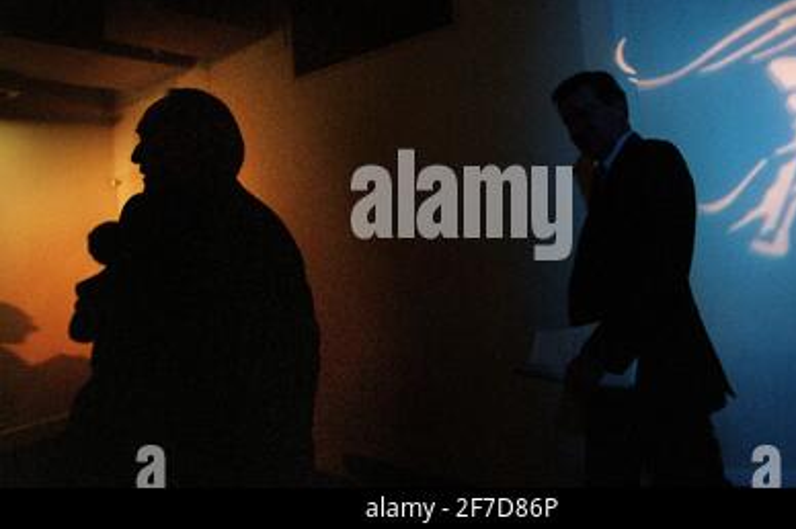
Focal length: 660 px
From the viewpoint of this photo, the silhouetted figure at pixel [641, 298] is 1.9 m away.
